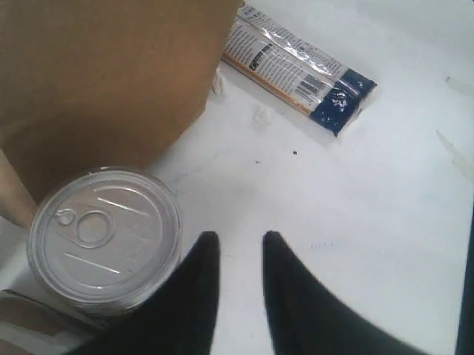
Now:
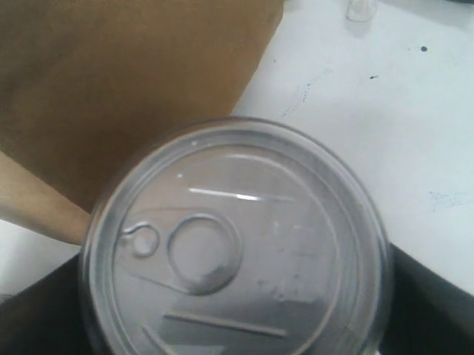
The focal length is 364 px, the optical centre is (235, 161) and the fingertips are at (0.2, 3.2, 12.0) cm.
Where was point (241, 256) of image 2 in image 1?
[113, 235]
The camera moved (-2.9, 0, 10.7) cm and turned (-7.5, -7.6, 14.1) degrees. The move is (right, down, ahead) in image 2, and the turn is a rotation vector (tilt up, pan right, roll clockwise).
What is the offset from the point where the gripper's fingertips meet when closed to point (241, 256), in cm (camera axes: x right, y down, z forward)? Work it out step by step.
In image 1: (113, 235)
Lens distortion: small
With the camera's turn undone = (113, 235) rotated by (7.5, 7.6, -14.1) degrees = (181, 205)
Disparity in x = 181 - 241 = -60 px
Pixels from centre = 181 - 235 = -54 px
Depth = (focal length * move right - pixels from centre * move ahead) / disparity = (364 * (-2.9) - (-54) * 10.7) / (-60) = (-1055.6 - (-577.8)) / (-60) = -477.8 / (-60) = 8.0 cm
Right of the camera = (x - centre x) * depth / focal length = (241 - 235) * 8.0 / 364 = 0.1 cm
Down from the camera = (y - centre y) * depth / focal length = (256 - 161) * 8.0 / 364 = 2.1 cm
Offset = (right, down, depth) - fingertips = (0.1, 2.1, 8.0) - (0.2, 3.2, 12.0) = (-0.1, -1.1, -4.0) cm
Between the fingers? no
